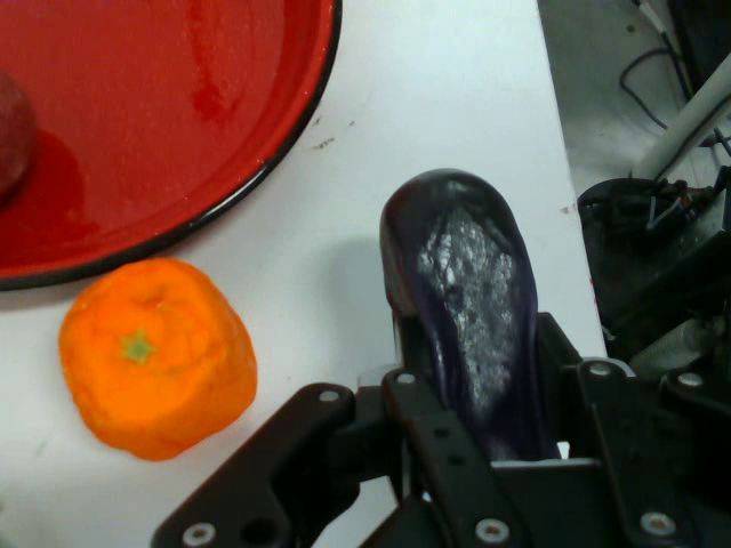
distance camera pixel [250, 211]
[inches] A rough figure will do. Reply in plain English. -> Along the camera's viewing axis, pixel [250, 211] is 11 in out.
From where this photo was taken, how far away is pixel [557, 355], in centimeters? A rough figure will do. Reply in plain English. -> Pixel [557, 355] lies at roughly 17 cm from the camera.
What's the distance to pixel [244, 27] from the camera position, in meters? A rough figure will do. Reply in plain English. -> From where the picture was taken, pixel [244, 27] is about 0.30 m away.
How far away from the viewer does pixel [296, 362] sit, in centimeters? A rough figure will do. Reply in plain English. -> From where the picture was taken, pixel [296, 362] is about 25 cm away.
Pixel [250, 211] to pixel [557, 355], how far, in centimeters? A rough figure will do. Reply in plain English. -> Between pixel [250, 211] and pixel [557, 355], the distance is 15 cm.
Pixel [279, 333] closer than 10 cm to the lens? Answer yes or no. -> No
